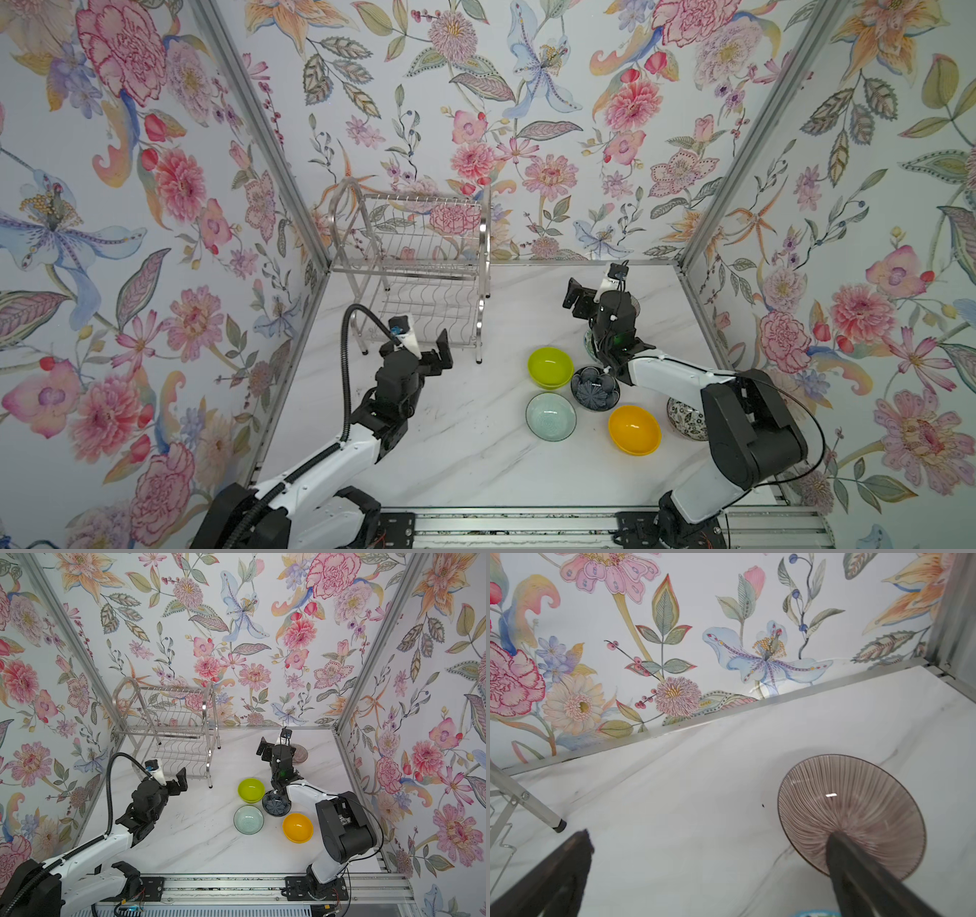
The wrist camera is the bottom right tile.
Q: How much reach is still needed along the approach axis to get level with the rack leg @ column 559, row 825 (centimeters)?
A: 18.6 cm
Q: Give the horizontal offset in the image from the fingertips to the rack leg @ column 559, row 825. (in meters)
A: 0.212 m to the left
